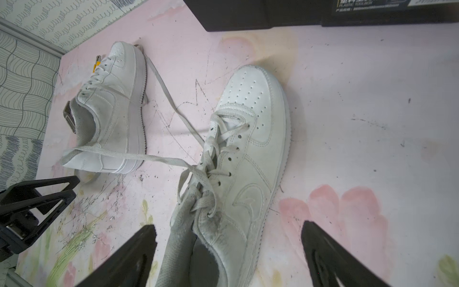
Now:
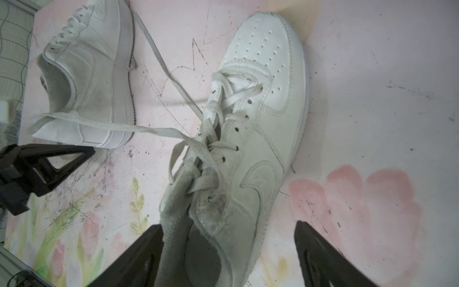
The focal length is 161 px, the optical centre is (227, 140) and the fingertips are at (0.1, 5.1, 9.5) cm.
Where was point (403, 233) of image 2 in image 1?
[375, 243]
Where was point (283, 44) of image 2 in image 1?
[265, 90]
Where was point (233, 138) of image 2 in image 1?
[227, 166]
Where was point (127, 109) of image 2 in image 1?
[140, 139]
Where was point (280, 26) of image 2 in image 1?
[262, 76]
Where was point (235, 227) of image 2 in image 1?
[229, 237]
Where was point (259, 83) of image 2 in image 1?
[246, 122]
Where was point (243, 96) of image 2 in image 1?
[235, 133]
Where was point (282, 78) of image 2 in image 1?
[265, 117]
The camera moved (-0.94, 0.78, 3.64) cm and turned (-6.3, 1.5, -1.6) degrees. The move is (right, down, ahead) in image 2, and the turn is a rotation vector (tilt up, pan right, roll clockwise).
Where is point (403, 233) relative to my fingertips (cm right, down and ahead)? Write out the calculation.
Match in image 1: (375, 243)
Lens distortion: small
With the camera's turn undone = (375, 243) rotated by (6.3, -1.5, 1.6) degrees = (356, 221)
Parallax in x = 356 - 403 = -47 px
Pixels from centre = 356 - 227 = 129 px
Depth = (focal length * move right - pixels from centre * move ahead) / parallax = (161 * (-0.94) - 129 * 3.64) / (-47) = (-151.34 - 469.56) / (-47) = -620.9 / (-47) = 13.2 cm
Right of the camera ≈ 14.5 cm
Down from the camera ≈ 7.2 cm
From the fingertips = (right, down, depth) - fingertips = (14.5, 7.2, 13.2) - (0.1, 5.1, 9.5) = (14.4, 2.1, 3.7) cm
Between the fingers? no
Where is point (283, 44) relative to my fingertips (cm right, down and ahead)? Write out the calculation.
Match in image 1: (265, 90)
Lens distortion: small
With the camera's turn undone = (265, 90) rotated by (6.3, -1.5, 1.6) degrees = (264, 71)
Parallax in y = 71 - 44 = 27 px
Pixels from centre = 71 - 140 = -69 px
Depth = (focal length * move down - pixels from centre * move ahead) / parallax = (161 * 0.78 - (-69) * 3.64) / 27 = (125.58 - (-251.16)) / 27 = 376.74 / 27 = 14.0 cm
Right of the camera ≈ 4.9 cm
Down from the camera ≈ -7.8 cm
From the fingertips = (right, down, depth) - fingertips = (4.9, -7.8, 14.0) - (0.1, 5.1, 9.5) = (4.8, -12.9, 4.5) cm
Between the fingers? no
